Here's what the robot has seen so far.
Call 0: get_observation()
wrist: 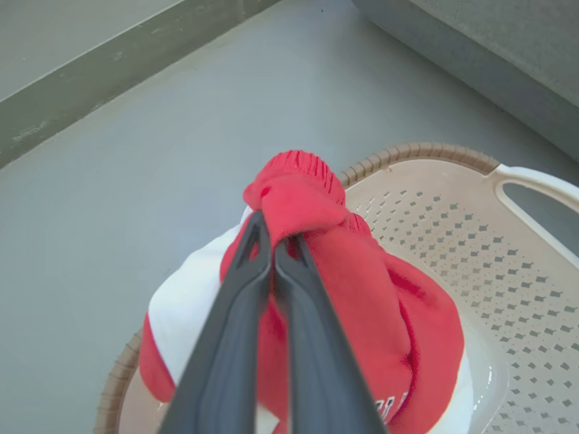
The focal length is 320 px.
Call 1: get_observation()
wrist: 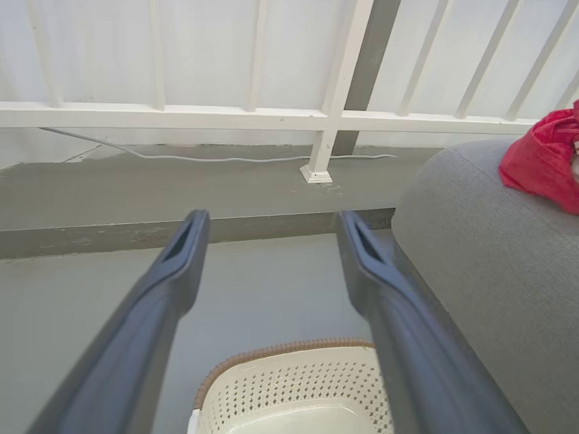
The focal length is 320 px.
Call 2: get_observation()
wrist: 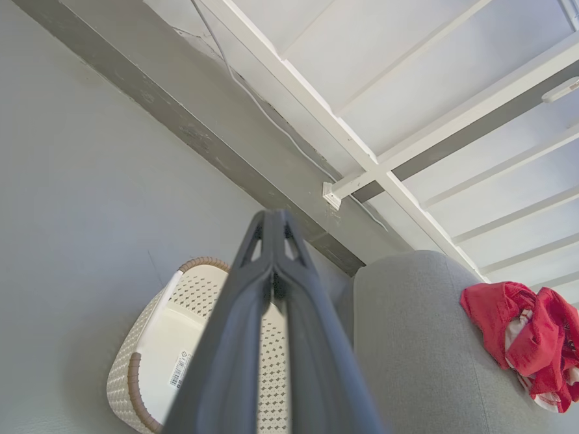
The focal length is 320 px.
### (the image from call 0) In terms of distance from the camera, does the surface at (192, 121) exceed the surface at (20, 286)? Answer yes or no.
yes

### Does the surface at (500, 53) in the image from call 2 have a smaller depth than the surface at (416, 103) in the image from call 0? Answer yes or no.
no

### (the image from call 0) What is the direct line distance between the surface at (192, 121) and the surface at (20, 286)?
about 11.0 inches

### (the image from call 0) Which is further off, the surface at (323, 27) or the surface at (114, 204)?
the surface at (323, 27)

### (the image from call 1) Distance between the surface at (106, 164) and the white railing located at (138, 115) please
about 9.2 inches

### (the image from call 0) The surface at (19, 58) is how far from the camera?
about 13.8 inches

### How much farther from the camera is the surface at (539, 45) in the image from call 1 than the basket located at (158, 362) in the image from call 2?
16.9 inches

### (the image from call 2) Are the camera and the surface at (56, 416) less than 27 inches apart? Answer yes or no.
yes

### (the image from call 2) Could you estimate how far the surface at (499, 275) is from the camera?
about 46.7 inches

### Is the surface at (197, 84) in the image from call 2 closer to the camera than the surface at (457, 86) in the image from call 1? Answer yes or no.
yes

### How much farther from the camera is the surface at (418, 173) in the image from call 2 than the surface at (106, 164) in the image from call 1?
14.4 inches

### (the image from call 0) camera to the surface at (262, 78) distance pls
about 17.6 inches

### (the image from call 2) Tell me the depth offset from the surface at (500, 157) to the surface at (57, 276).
about -25.1 inches

